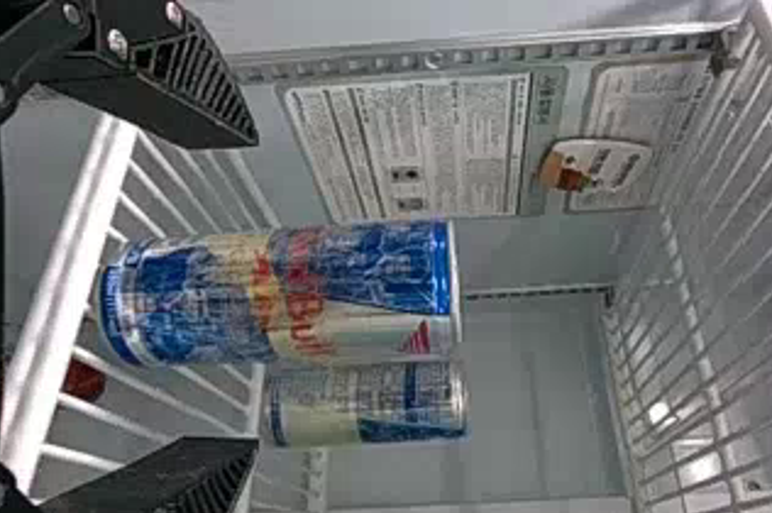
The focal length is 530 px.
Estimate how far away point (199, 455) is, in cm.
16.1
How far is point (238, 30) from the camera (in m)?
0.262
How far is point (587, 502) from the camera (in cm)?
45.1
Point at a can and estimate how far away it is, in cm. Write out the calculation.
Position in the image: (377, 404)
Endpoints: (266, 409), (466, 399)
Apparent span = √((466 − 266)² + (409 − 399)²) = 200 px
True span ≈ 12.6 cm
Depth = focal length × true span / apparent span = 530 × 12.6 / 200 = 33.4 cm
